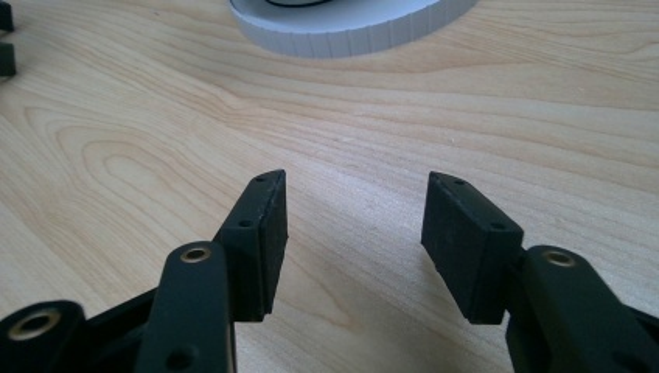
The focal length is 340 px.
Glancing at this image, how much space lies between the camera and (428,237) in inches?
4.55

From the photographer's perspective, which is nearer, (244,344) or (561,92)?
(244,344)

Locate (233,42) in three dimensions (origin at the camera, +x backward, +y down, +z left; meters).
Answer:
(-0.205, -0.087, 0.058)

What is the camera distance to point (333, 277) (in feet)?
0.385

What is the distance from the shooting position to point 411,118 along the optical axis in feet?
0.478

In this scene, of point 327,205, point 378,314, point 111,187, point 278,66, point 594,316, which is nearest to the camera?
point 594,316

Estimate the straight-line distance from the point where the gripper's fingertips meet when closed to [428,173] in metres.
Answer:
0.036

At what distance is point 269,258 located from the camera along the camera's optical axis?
77 mm

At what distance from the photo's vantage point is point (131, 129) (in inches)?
7.22

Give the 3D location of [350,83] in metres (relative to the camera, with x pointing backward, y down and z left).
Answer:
(-0.165, -0.050, -0.011)

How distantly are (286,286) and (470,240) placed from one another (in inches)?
2.67

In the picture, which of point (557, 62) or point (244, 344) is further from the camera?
point (557, 62)

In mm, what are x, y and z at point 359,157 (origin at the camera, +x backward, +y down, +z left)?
(-141, -12, -13)

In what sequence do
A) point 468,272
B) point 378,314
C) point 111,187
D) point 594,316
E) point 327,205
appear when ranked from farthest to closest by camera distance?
point 111,187, point 327,205, point 378,314, point 468,272, point 594,316

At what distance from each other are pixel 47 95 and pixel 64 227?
11.9cm

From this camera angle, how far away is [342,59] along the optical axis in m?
0.176

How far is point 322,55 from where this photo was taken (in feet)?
0.581

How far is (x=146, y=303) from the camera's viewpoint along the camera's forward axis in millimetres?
67

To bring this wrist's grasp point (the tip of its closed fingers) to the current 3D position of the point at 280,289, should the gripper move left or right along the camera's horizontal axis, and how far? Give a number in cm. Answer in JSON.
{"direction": "left", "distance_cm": 2.6}

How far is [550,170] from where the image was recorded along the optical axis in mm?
120

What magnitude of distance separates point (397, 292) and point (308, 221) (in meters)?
0.042

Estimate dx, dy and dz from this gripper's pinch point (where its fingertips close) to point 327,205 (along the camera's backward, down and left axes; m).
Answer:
(-0.020, 0.001, 0.010)

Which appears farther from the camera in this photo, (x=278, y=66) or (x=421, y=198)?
(x=278, y=66)

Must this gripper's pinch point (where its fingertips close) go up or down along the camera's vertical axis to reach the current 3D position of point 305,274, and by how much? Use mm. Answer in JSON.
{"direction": "down", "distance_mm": 25}

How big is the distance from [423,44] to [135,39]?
19.5cm

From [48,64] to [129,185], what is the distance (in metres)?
0.159

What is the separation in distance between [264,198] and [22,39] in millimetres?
322
